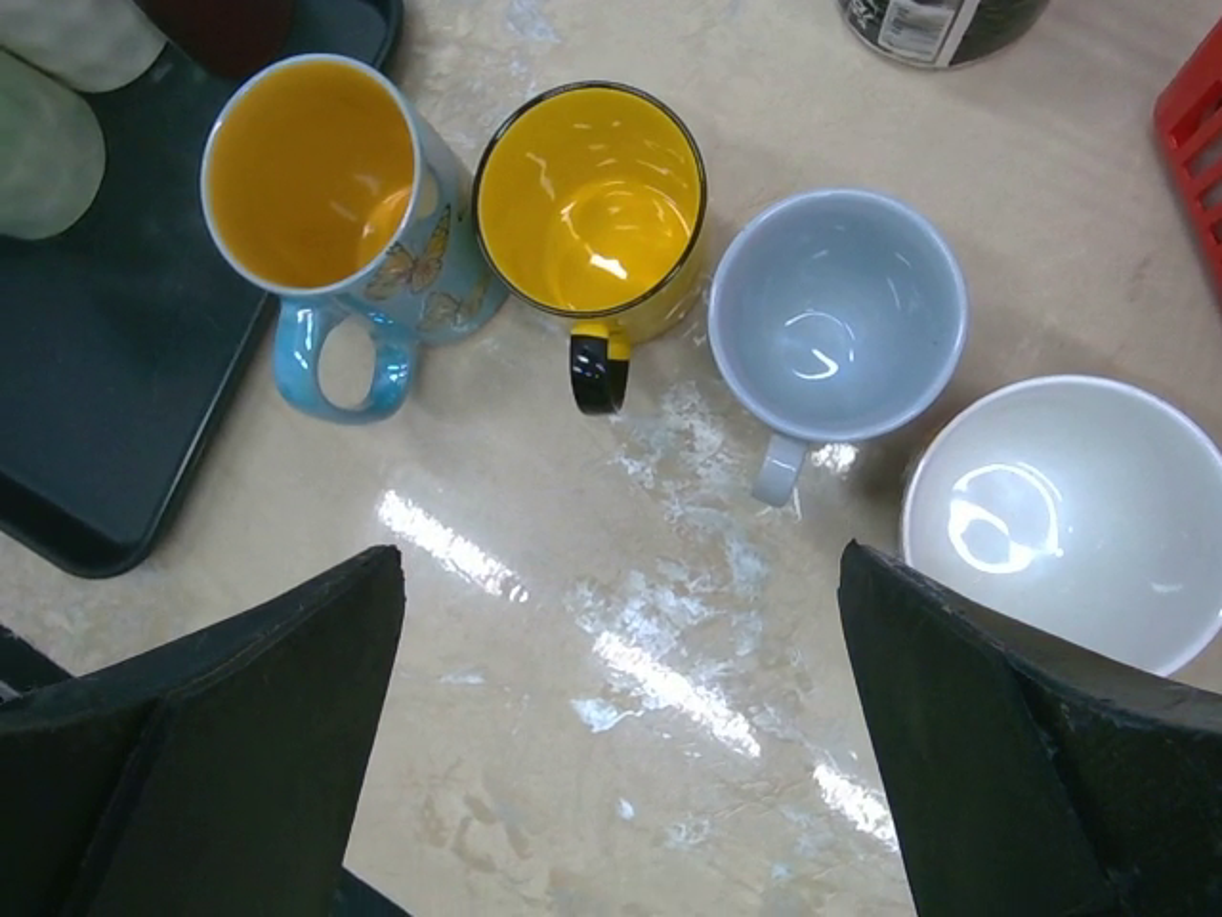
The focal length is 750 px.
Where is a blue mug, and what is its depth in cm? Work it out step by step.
Position in the image: (337, 199)
Edge pixels: (277, 63), (412, 373)
Apparent span = √((412 − 277)² + (373 − 63)²) = 338 px
True span ≈ 13.4 cm
Depth = focal length × true span / apparent span = 750 × 13.4 / 338 = 29.7 cm
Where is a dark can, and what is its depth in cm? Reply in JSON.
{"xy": [923, 33], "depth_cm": 31.2}
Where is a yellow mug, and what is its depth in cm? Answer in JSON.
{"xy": [592, 186], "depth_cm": 34.6}
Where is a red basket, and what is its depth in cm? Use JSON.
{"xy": [1190, 104], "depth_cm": 28.8}
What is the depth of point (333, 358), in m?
0.382
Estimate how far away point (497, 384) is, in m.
0.369
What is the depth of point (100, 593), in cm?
40.1
